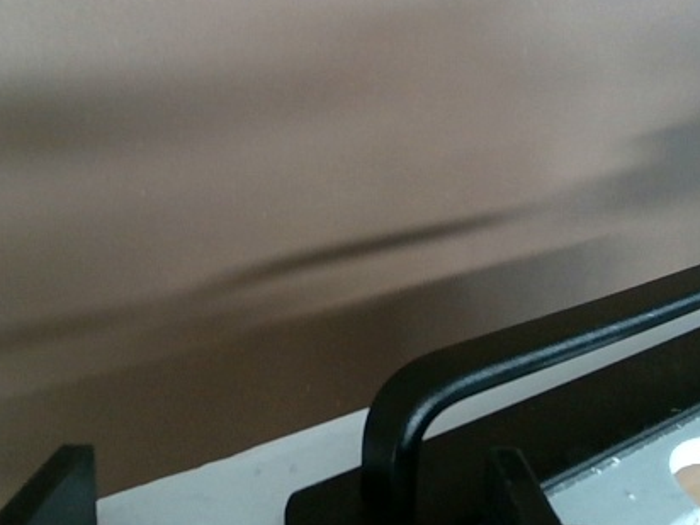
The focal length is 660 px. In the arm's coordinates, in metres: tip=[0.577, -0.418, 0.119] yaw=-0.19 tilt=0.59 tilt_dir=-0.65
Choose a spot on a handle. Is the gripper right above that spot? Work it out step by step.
Handle: pixel (581, 342)
Spot straight below the gripper: (290, 461)
Error right in the image: about 0.067 m
Error up in the image: about 0.028 m
Image right, in the arm's axes = (cos(yaw), sin(yaw)) = (cos(-0.19), sin(-0.19)) = (0.982, -0.189)
Image up, in the arm's axes = (-sin(yaw), cos(yaw)) = (0.189, 0.982)
Move = error right * image right + error up * image up = 0.067 * (0.982, -0.189) + 0.028 * (0.189, 0.982) = (0.071, 0.015) m
Goal = tip + move = (0.577, -0.418) + (0.071, 0.015) = (0.648, -0.403) m
Distance to move = sqrt(0.071^2 + 0.015^2) = 0.073 m
Lined up (within 0.02 m)? 0.073 >= 0.02, so no
